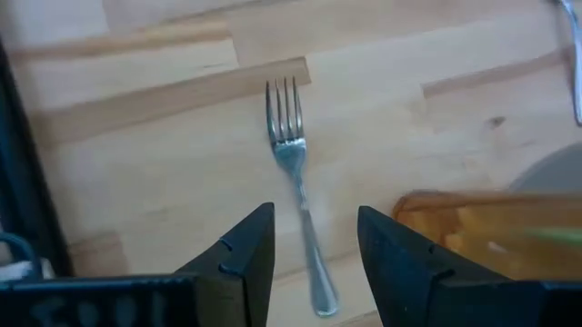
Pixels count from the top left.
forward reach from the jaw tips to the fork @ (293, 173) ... 4.8 inches
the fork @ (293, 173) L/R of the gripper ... left
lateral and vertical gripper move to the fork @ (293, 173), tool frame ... 0.4 inches to the left and 1.2 inches down
